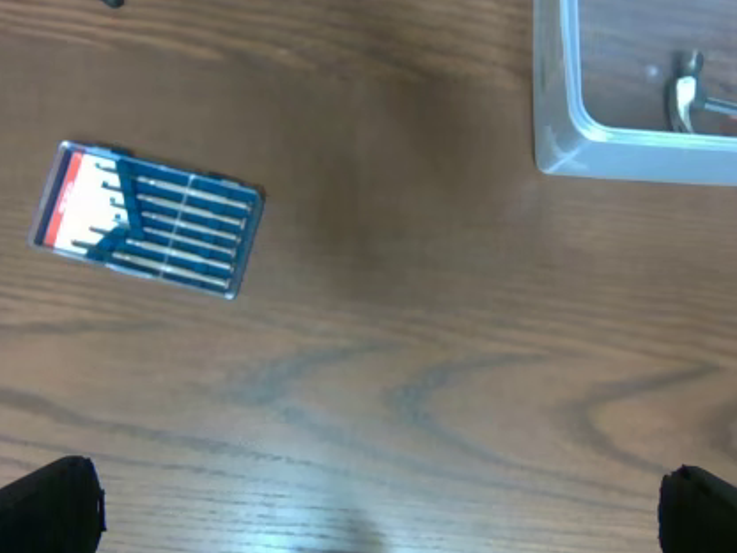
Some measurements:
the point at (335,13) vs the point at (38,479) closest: The point at (38,479).
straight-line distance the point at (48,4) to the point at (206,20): 11 centimeters.
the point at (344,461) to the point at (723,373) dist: 26 centimeters.
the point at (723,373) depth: 37 centimeters.
